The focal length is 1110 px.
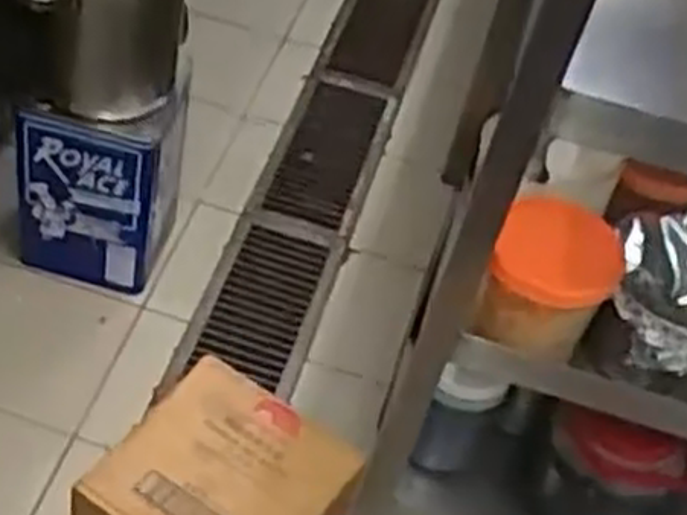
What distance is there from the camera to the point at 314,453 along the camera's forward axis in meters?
1.339

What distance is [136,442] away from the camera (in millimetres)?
1299

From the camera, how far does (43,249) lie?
190.5 cm

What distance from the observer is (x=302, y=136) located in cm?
226.8

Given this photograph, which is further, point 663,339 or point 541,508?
point 541,508

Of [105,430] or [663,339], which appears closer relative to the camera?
[663,339]

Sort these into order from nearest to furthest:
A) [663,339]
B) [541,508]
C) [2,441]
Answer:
[663,339] < [541,508] < [2,441]

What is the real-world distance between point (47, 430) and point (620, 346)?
3.021 ft

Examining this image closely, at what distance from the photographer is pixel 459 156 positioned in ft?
4.906

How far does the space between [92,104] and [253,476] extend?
68.2cm

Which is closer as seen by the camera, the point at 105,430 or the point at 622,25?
the point at 622,25

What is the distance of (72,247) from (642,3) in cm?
105.2

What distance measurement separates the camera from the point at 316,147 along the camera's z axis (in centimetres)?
223.5

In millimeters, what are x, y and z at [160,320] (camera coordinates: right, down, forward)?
(-322, 111, 1926)

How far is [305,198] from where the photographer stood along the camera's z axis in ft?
7.603

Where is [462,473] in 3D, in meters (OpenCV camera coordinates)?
(0.161, 0.295, 1.519)

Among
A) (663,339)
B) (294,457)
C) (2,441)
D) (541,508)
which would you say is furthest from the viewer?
(2,441)

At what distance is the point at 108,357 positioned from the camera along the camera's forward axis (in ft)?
6.237

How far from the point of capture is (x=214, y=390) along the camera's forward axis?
1363 millimetres

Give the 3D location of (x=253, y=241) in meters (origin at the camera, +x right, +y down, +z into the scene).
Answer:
(-0.164, -0.029, 2.010)

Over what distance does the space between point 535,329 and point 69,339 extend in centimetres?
99.7

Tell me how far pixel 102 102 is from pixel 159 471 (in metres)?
0.650

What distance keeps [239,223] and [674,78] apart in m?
0.967
